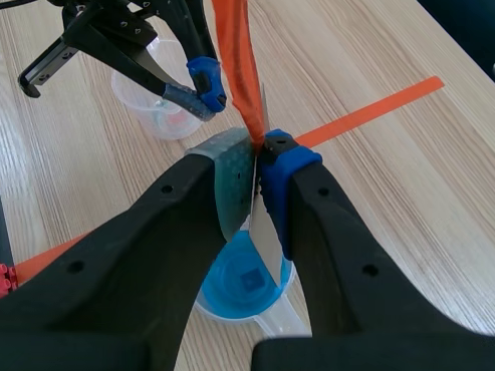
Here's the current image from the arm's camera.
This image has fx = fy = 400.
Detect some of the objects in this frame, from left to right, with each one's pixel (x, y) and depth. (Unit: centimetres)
- clear plastic cup: [165, 119], 41.4 cm
- clear plastic cup: [237, 288], 37.9 cm

